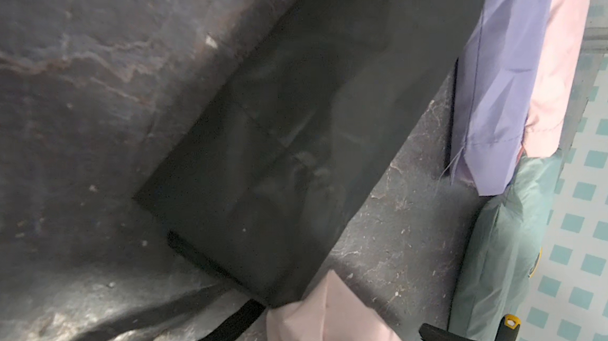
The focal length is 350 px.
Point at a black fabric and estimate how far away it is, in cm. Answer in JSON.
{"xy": [369, 43], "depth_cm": 10.8}
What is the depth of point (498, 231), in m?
0.313
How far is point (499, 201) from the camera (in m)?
0.332
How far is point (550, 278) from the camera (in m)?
0.681
